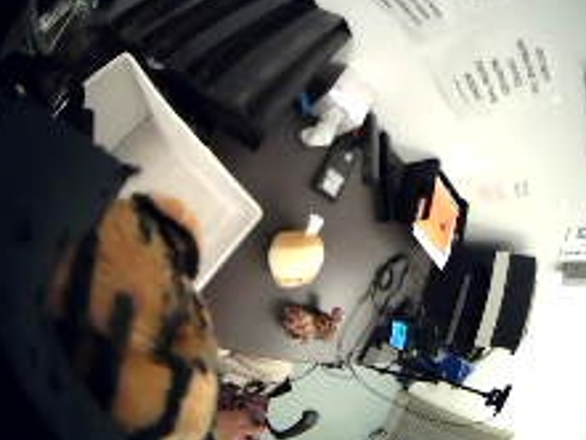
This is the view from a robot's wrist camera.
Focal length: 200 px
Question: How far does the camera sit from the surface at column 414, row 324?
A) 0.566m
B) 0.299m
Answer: A

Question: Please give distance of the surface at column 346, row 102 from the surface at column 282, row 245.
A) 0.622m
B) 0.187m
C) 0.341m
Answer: C

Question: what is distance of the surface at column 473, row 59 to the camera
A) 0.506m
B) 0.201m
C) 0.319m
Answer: B

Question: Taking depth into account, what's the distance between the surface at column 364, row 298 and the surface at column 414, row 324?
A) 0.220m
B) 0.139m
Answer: A

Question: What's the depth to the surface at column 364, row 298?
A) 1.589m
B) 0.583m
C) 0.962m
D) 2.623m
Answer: B

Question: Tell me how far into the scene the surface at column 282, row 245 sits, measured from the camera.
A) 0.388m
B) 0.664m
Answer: A

